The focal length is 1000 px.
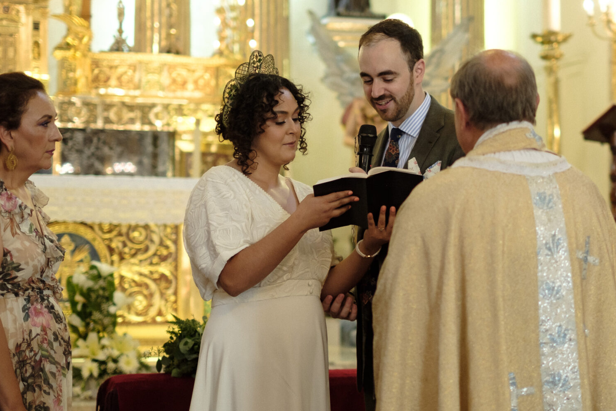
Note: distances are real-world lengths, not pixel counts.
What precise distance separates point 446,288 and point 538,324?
0.73ft

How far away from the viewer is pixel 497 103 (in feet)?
7.14

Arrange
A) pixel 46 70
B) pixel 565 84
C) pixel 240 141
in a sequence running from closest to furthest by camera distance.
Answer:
pixel 240 141, pixel 46 70, pixel 565 84

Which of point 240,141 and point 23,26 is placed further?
point 23,26

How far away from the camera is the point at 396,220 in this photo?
2.16 m

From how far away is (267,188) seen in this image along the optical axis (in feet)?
9.19

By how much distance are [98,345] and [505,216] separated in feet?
11.1

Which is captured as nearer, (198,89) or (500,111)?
(500,111)

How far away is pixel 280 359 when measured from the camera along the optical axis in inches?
105

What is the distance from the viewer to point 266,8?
9.17 meters

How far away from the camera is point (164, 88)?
812 centimetres

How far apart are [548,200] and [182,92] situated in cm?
625

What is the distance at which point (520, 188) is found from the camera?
211cm

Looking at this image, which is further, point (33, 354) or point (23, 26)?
point (23, 26)

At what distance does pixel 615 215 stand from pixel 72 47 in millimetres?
4315

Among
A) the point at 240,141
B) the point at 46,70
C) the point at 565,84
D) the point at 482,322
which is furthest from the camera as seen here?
the point at 565,84

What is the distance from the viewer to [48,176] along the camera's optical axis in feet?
21.6

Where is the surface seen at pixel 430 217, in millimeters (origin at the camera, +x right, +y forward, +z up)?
(259, 2102, -25)

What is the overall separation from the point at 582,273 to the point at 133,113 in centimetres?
625

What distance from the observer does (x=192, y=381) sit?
3554 mm

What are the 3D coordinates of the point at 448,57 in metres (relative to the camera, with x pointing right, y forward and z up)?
(1.29, 9.04, 1.36)

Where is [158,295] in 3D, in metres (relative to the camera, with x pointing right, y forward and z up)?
(-1.00, 6.84, -0.61)

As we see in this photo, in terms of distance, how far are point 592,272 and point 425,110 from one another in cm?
81
